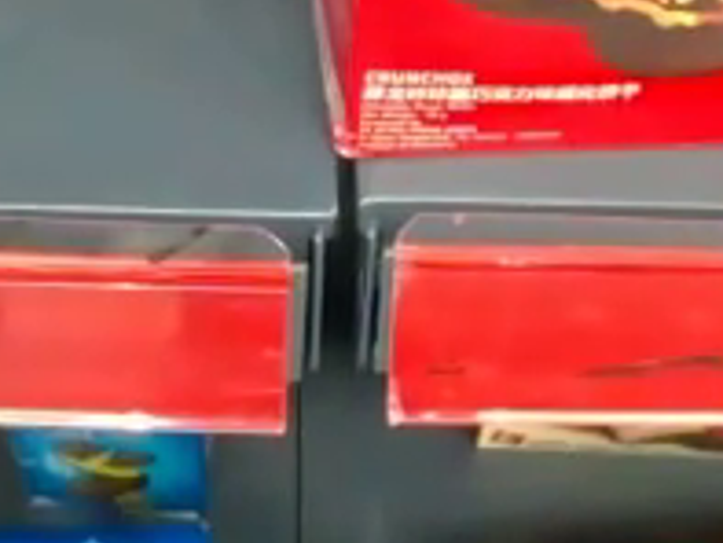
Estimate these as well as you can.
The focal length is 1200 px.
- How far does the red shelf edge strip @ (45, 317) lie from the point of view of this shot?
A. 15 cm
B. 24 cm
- B
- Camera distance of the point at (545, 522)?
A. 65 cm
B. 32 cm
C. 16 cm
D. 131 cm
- A
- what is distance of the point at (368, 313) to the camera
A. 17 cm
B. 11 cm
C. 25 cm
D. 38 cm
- C
